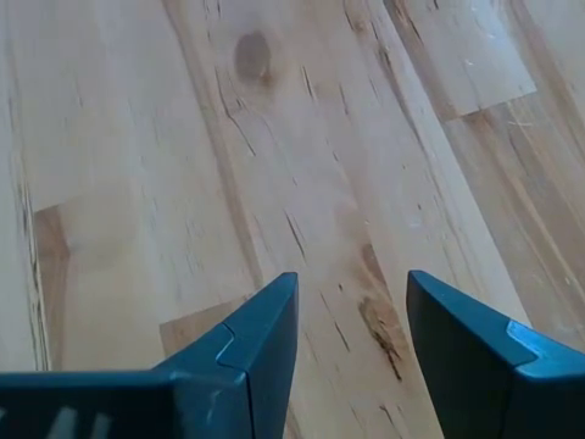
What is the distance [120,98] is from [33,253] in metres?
0.08

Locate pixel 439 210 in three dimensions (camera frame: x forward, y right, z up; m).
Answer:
(0.152, 0.058, 0.004)

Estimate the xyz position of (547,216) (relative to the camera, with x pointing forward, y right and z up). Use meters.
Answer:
(0.145, 0.098, 0.001)

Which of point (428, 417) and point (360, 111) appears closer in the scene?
point (428, 417)

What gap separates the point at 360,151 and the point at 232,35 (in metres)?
0.09

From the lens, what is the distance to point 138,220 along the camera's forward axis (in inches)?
6.65

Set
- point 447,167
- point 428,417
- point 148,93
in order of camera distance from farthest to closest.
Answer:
1. point 148,93
2. point 447,167
3. point 428,417

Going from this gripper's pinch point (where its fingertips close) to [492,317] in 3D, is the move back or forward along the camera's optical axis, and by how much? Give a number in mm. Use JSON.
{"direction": "back", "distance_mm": 34}

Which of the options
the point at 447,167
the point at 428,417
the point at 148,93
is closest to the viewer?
the point at 428,417

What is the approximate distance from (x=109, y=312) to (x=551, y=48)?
8.48 inches

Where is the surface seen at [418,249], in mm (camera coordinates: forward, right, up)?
(149, 49, -11)

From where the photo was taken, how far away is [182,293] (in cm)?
15.8

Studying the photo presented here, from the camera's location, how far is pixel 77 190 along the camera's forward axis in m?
0.18

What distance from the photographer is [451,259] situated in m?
0.15

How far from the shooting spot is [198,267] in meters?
0.16

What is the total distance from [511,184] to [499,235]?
2.2 centimetres

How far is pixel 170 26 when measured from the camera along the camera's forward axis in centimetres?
19.4

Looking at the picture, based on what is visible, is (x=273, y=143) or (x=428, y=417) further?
(x=273, y=143)

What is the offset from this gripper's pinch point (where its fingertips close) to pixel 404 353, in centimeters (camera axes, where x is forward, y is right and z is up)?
(3.2, 2.2, -2.9)

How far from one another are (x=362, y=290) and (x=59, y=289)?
12.2 centimetres

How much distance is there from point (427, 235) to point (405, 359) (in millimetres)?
47

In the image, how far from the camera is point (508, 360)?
0.06 meters

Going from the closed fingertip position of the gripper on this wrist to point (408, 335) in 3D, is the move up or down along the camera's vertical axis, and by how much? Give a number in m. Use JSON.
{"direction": "down", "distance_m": 0.024}

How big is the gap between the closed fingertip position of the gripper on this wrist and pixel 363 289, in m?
0.04

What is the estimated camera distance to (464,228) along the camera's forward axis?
0.487 ft

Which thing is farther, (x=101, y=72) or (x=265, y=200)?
(x=101, y=72)

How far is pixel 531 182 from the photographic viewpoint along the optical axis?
0.15m
